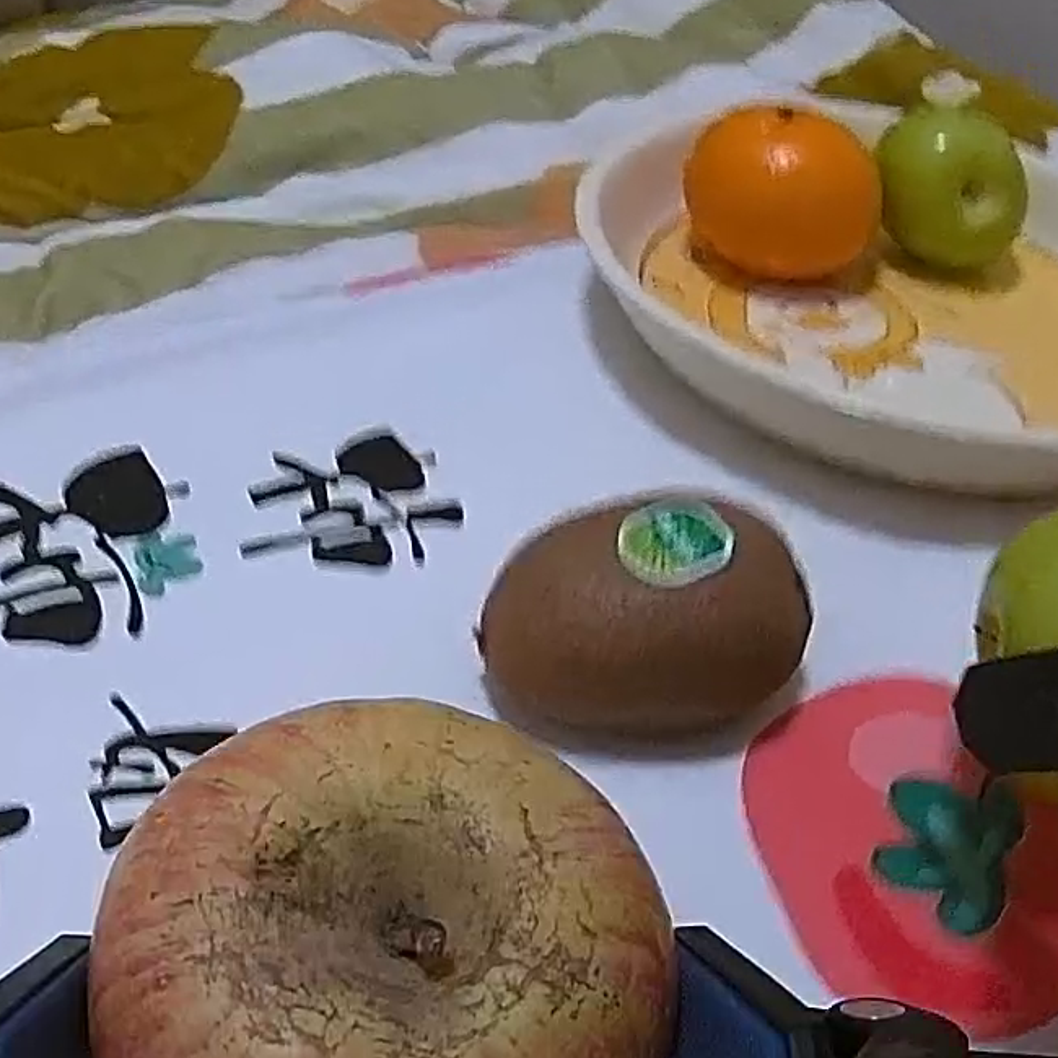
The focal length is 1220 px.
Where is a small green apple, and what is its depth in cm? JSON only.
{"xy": [949, 161], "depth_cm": 32.0}
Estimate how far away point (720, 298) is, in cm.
34.0
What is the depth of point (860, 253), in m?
0.332
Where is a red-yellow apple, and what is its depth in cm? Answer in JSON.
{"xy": [380, 977], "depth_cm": 12.1}
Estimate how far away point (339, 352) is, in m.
0.344
